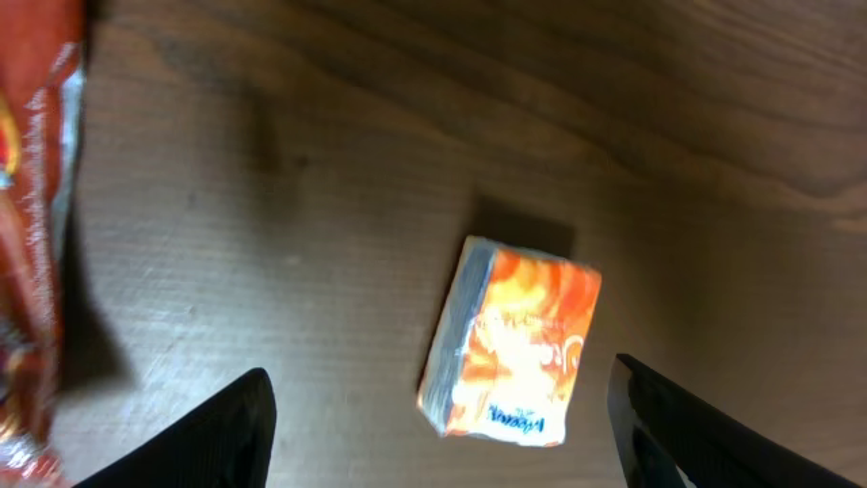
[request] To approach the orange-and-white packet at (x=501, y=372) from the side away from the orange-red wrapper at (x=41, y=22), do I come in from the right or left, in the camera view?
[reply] right
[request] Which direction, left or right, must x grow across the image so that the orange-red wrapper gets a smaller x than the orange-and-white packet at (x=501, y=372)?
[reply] right
